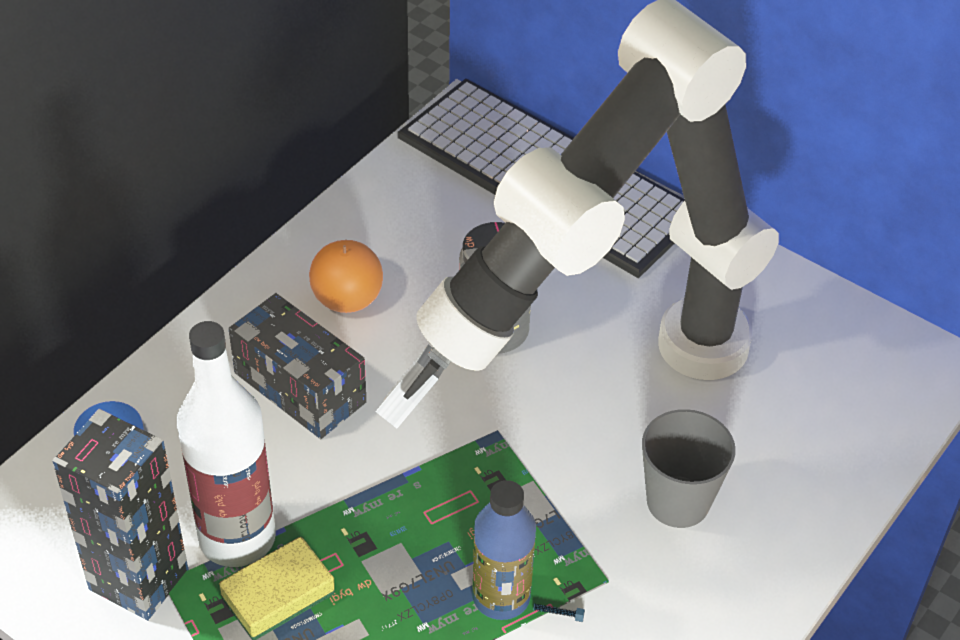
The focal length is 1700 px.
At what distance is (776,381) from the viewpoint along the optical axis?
1818 mm

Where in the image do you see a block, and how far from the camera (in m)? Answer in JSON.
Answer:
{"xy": [395, 398], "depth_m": 1.487}

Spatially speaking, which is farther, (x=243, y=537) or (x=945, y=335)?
(x=945, y=335)

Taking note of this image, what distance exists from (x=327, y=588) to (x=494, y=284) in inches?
14.81

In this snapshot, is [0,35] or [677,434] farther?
[677,434]

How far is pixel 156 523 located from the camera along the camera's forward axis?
1.54m

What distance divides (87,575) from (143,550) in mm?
99

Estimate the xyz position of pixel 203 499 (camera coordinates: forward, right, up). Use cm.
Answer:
(156.9, -25.5, -16.6)

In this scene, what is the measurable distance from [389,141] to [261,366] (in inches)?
16.43

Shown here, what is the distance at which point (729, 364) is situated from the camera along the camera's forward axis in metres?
1.80

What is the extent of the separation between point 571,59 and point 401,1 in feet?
0.87

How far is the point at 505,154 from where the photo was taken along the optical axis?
2017mm

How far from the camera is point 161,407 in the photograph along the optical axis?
5.828ft

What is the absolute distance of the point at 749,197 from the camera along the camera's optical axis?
1.94 meters

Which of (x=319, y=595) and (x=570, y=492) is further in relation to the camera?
(x=570, y=492)

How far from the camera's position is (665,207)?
196.4 centimetres

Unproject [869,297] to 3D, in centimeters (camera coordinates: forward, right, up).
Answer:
(190.1, 43.6, 2.5)

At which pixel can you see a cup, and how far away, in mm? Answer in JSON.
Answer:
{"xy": [685, 458], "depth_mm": 1710}

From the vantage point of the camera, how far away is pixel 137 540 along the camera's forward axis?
152.0cm
